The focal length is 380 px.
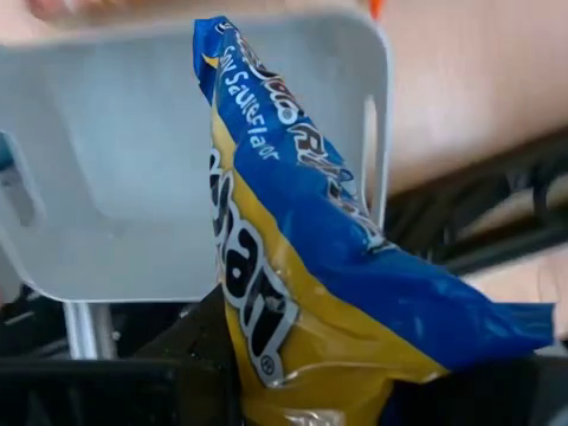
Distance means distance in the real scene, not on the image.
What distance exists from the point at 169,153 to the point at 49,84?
8.4 cm

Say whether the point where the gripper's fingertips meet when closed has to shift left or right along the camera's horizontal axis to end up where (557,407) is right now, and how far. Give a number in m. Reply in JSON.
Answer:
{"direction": "right", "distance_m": 0.025}

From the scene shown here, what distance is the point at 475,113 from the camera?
235 mm

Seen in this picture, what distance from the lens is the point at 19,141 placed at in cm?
20.5

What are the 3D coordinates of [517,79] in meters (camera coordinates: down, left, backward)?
(-0.074, -0.130, -0.226)

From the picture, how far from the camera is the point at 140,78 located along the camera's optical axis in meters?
0.221

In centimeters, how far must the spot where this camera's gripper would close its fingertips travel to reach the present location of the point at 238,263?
4.1

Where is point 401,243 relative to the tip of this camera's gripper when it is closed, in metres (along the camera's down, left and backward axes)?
(0.000, -0.075, -0.145)

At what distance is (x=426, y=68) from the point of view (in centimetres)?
22.3

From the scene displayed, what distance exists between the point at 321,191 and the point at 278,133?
17 millimetres

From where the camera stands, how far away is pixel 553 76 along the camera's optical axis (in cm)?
22.5

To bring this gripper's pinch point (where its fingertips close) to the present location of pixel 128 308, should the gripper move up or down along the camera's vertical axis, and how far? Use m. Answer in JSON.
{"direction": "down", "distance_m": 0.043}

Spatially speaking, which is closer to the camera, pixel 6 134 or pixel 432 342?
pixel 432 342

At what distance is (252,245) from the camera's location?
0.228 feet

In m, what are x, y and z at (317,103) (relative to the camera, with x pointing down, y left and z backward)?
(-0.065, -0.019, -0.231)

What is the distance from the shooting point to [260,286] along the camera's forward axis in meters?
0.066

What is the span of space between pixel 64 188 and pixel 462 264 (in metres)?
0.264

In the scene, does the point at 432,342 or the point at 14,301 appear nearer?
the point at 432,342

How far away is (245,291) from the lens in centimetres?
6.8

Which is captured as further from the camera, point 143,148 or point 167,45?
point 143,148

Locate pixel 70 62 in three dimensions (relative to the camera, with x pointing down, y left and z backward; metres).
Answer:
(-0.090, 0.128, -0.217)

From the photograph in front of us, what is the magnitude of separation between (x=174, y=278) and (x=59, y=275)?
66 millimetres

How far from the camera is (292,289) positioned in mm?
62

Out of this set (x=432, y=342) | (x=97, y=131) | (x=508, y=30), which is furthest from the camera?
(x=97, y=131)

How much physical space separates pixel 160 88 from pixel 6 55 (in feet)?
0.265

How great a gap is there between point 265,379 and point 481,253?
0.234m

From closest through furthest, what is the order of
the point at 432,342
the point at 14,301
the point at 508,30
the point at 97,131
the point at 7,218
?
the point at 432,342 → the point at 7,218 → the point at 508,30 → the point at 97,131 → the point at 14,301
